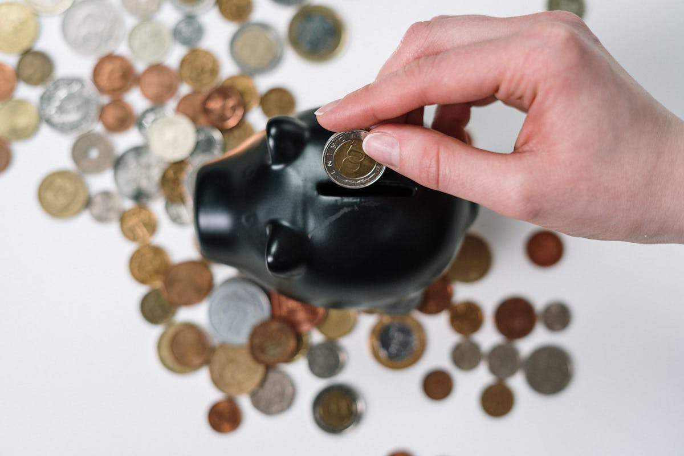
Width across the scattered coin at (x=350, y=161), please. Write numbers in words.
Two centimetres

I'd like the real length of the black piggy bank at (x=321, y=223), please. Write numbers in words.
Ten centimetres

For a two-finger grasp, how wide is the silver coin at (x=237, y=309)? Write numbers in words.
Three centimetres

